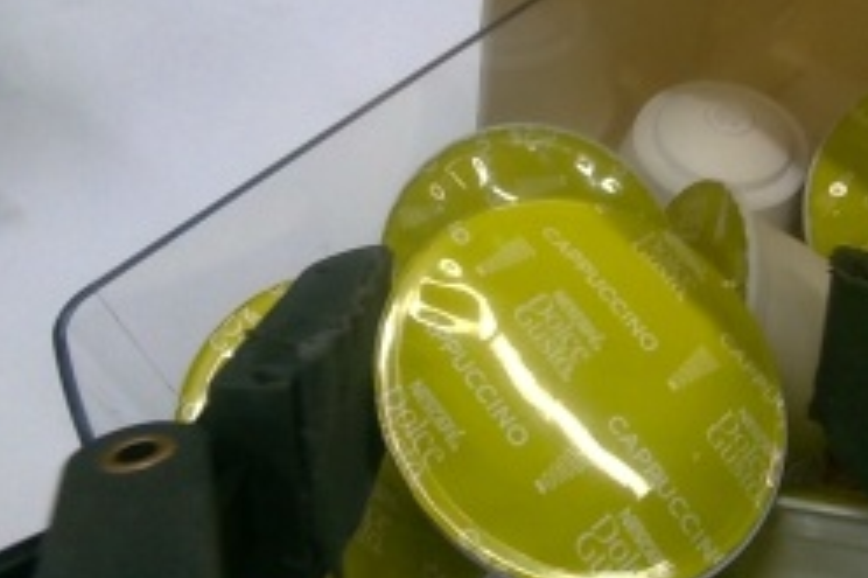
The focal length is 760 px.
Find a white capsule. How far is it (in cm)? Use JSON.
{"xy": [715, 141], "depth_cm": 15.1}
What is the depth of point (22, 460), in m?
0.23
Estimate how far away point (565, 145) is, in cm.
11.4
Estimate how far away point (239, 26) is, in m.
0.40
